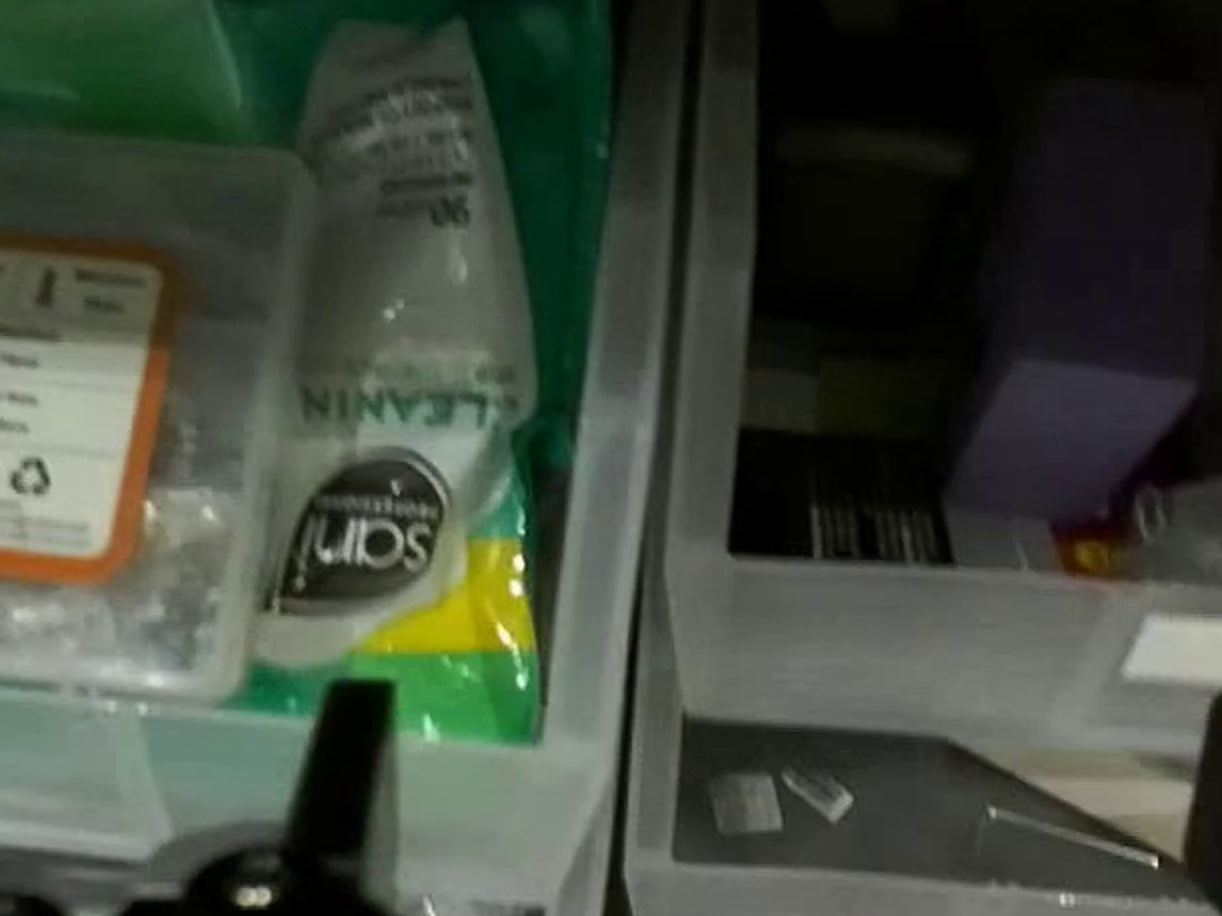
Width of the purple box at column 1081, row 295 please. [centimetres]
about 4.7 centimetres
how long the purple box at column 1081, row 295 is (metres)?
about 0.105 metres
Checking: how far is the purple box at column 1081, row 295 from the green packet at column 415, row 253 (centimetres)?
about 14.9 centimetres
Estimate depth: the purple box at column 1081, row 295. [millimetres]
about 322 millimetres
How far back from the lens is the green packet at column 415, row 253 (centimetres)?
about 27.8 centimetres
